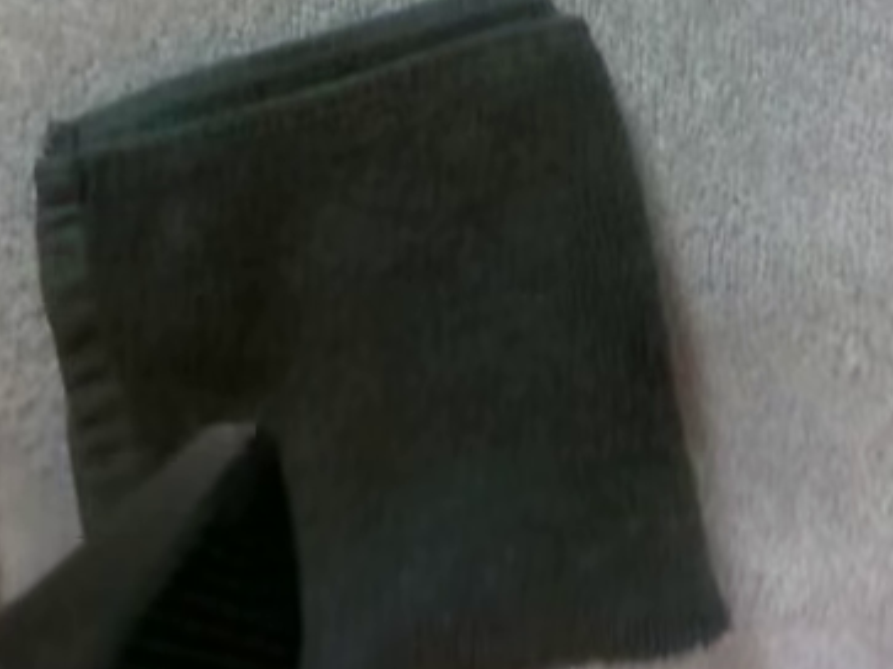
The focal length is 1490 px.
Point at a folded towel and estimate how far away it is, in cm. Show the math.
Pixel: (377, 306)
Edge pixels: (68, 419), (665, 302)
Span in pixels = sqrt((665 - 68)^2 + (419 - 302)^2) = 608 px
True span: about 13.7 cm
Distance from the camera = focal length * true span / span in pixels = 1490 * 13.7 / 608 = 33.6 cm
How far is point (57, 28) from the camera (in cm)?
38.7
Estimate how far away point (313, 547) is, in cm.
33.6
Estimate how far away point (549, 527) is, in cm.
32.2
